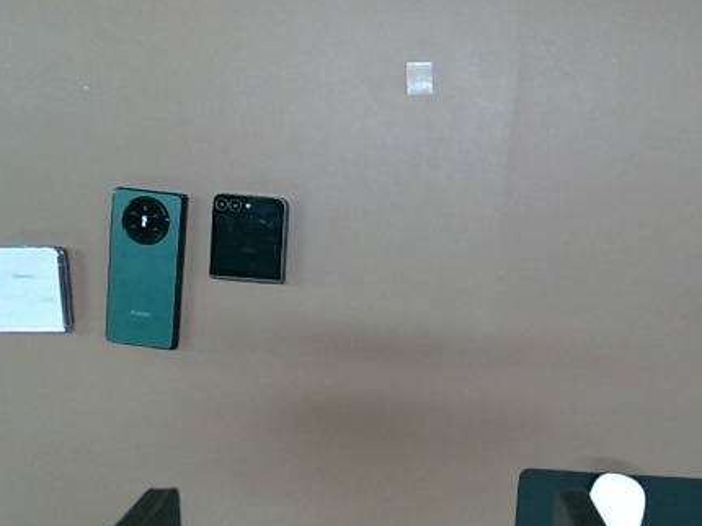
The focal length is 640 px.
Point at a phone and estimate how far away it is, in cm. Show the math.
Pixel: (147, 224)
Edge pixels: (140, 345), (150, 192)
Apparent size = √((150 - 140)² + (345 - 192)²) = 153 px
Real size ≈ 15.4 cm
Distance from the camera = focal length · real size / apparent size = 640 · 15.4 / 153 = 64.4 cm
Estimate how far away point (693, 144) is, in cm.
60.5
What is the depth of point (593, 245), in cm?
61.9
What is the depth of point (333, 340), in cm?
63.7
